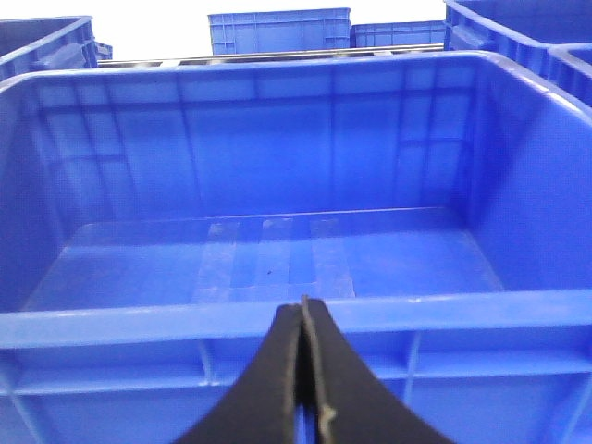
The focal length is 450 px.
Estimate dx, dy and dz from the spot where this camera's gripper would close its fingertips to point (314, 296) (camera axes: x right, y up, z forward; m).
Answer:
(0.012, -0.037, 0.252)

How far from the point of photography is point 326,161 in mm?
436

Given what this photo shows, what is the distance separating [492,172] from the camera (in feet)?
1.241

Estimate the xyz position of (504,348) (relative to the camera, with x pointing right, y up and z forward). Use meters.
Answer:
(0.067, -0.044, 0.148)

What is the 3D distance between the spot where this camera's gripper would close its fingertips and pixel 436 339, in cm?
5.1

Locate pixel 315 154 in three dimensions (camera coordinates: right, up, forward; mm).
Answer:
(15, 55, 432)

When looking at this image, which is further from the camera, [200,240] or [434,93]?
[200,240]

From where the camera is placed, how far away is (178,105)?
1.331 feet

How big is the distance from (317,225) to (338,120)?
104 mm

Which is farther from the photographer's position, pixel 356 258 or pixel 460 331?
pixel 356 258

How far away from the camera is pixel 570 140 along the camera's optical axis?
0.277 meters

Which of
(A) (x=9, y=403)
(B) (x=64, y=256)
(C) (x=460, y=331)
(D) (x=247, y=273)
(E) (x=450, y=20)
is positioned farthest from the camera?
(E) (x=450, y=20)

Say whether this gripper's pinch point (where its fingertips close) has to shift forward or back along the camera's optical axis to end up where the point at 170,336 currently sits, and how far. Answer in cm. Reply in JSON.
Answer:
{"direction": "forward", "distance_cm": 1.9}

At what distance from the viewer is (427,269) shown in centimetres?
38.9

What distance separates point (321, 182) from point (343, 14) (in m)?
0.842

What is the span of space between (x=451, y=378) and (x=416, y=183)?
311 millimetres

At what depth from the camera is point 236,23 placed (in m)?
1.145

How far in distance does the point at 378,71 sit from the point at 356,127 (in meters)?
0.052

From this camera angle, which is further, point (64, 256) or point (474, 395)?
point (64, 256)

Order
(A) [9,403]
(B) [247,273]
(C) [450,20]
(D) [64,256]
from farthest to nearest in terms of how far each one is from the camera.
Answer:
(C) [450,20]
(D) [64,256]
(B) [247,273]
(A) [9,403]

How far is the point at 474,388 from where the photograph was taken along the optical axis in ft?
0.525

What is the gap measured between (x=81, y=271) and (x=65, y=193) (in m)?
0.083

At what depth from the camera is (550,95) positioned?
0.975 feet

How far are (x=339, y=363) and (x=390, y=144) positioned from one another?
36.4cm

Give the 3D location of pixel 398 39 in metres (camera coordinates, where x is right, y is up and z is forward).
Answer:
(0.290, 0.511, 1.343)

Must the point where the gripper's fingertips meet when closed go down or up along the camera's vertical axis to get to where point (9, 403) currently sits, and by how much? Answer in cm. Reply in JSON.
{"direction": "down", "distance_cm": 3.6}

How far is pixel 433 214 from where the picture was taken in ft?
1.491
